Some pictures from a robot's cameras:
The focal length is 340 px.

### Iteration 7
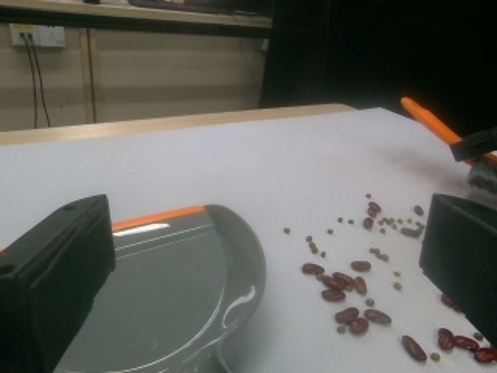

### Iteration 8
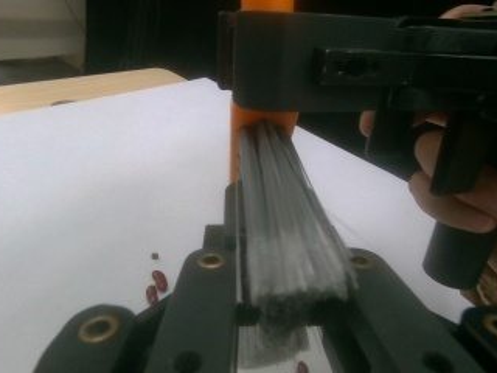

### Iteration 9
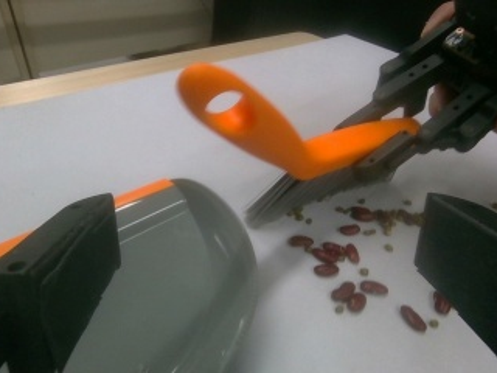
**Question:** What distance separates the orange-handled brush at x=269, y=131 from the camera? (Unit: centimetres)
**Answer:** 15.0 centimeters

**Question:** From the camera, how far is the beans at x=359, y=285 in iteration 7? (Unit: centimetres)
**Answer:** 24.4 centimeters

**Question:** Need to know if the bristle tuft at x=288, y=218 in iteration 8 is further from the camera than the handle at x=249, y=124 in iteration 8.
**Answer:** no

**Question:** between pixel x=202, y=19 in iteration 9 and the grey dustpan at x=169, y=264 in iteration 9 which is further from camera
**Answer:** pixel x=202, y=19 in iteration 9

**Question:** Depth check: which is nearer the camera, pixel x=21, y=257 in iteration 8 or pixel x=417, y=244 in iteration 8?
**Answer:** pixel x=21, y=257 in iteration 8

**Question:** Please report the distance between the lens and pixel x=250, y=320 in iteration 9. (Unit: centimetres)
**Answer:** 18.2 centimeters

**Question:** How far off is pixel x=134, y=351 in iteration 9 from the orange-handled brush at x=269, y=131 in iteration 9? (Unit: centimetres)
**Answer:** 12.5 centimeters

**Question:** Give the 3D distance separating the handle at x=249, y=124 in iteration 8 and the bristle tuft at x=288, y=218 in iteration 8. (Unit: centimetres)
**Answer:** 3.8 centimeters

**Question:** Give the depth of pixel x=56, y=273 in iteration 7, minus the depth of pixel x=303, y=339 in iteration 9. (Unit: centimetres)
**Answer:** -11.7 centimeters

